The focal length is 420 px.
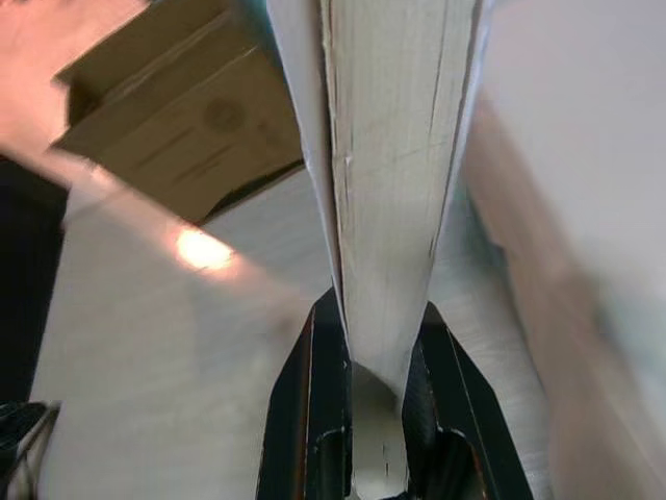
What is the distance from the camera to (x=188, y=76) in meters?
0.852

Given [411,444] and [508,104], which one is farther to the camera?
[508,104]

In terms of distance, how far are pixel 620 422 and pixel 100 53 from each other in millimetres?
1098

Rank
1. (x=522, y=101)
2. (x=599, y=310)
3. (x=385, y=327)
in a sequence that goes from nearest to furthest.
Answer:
1. (x=385, y=327)
2. (x=599, y=310)
3. (x=522, y=101)

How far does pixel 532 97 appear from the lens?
39.8 centimetres

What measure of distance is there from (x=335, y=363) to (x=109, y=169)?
40.88 inches

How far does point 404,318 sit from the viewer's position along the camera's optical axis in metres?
0.066

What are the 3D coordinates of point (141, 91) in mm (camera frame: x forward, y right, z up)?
(840, -387, 305)

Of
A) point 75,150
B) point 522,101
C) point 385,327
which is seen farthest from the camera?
point 75,150

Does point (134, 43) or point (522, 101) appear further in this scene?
point (134, 43)

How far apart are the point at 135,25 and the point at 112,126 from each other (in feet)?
0.775

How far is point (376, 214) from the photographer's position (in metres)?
0.059

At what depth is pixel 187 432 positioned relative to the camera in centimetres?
92.3

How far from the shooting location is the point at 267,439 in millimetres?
62

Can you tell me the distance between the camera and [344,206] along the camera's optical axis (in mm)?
59

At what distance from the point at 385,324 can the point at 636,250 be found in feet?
1.003

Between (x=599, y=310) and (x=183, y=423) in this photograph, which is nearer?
(x=599, y=310)

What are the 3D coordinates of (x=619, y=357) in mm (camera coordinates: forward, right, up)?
(276, 187, -75)

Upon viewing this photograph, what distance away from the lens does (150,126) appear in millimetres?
907

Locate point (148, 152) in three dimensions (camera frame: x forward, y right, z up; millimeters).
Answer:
(956, -424, 207)

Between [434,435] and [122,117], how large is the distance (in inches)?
37.99

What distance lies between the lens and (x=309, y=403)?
6.5 cm

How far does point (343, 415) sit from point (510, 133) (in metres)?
0.387
